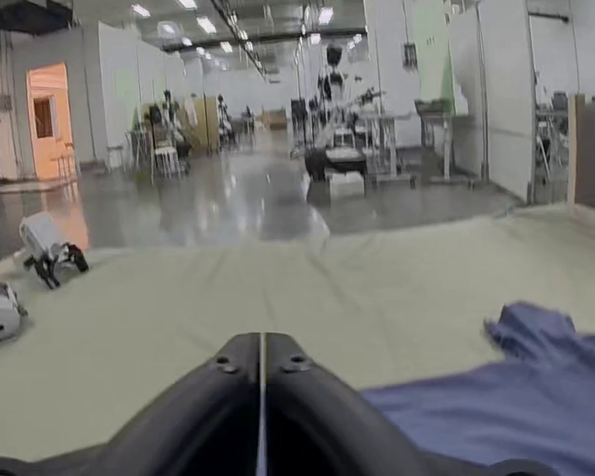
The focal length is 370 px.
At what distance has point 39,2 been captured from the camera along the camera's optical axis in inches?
173.70

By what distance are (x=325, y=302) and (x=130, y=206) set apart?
3699 mm

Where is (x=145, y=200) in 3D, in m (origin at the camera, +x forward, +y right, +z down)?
(4.080, -1.768, -0.412)

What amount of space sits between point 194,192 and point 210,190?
20.0cm

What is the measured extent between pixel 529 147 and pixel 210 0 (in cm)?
673.3

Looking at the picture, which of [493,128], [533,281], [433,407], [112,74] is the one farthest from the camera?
[112,74]

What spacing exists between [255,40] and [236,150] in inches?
88.78

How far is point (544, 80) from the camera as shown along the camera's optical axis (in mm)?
7055

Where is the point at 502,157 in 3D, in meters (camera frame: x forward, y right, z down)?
(2.997, 1.864, -0.654)

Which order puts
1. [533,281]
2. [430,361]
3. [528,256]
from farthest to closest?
[528,256] → [533,281] → [430,361]

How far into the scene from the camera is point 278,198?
3763 mm

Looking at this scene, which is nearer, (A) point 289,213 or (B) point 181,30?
(A) point 289,213

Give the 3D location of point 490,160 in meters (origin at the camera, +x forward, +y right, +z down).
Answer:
(3.258, 1.883, -0.679)

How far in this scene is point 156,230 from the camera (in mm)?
2988

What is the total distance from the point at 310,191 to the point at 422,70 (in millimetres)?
2035

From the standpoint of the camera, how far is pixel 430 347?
0.558 m

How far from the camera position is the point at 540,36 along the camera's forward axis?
22.481 ft

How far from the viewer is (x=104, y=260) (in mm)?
973

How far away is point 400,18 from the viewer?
5152 mm

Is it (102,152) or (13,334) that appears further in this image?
(102,152)

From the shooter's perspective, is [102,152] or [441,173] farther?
[102,152]

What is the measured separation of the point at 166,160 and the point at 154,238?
10.002 ft

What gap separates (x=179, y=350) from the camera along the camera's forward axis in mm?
585
